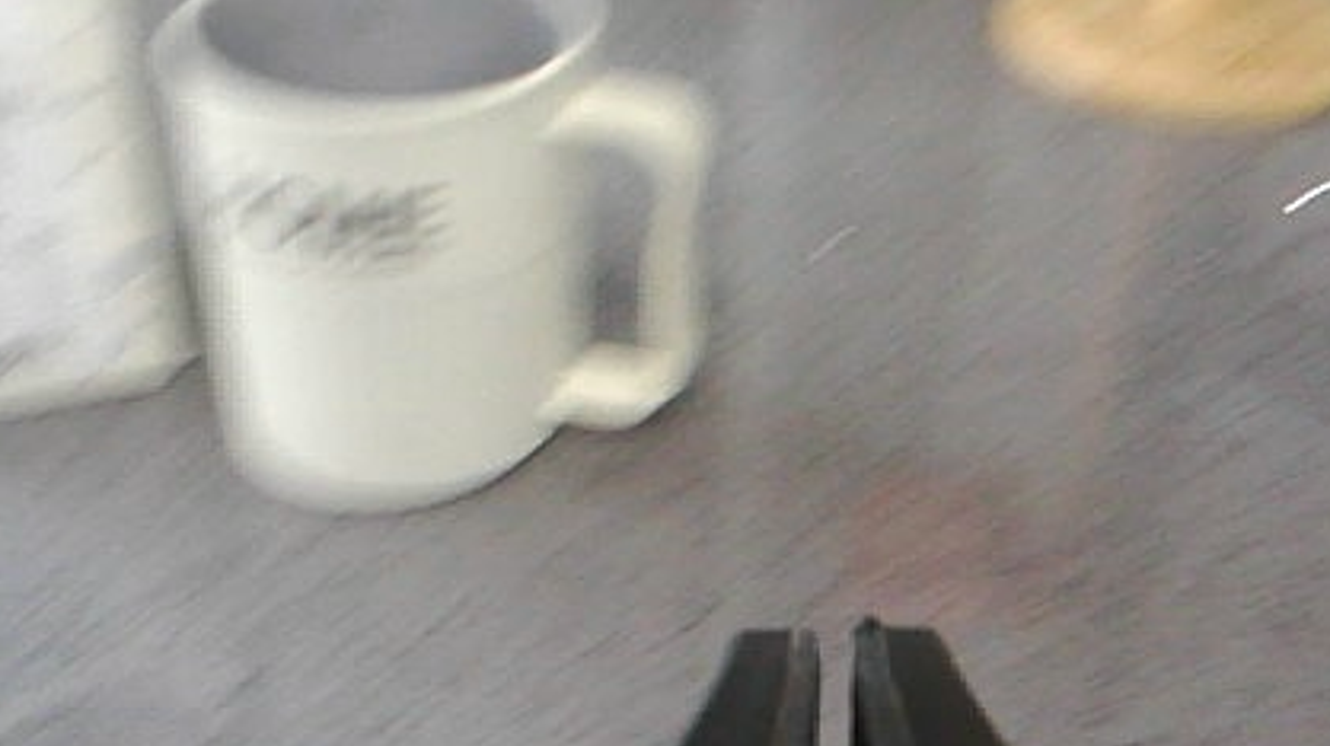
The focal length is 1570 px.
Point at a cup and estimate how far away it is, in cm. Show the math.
Position in the image: (346, 256)
Edge pixels: (195, 253), (706, 157)
Span in pixels = √((706 − 195)² + (253 − 157)²) = 520 px
True span ≈ 10.8 cm
Depth = focal length × true span ÷ span in pixels = 1570 × 10.8 ÷ 520 = 32.6 cm
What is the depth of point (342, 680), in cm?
31.0
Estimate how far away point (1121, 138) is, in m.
0.51
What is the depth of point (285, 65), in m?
0.36
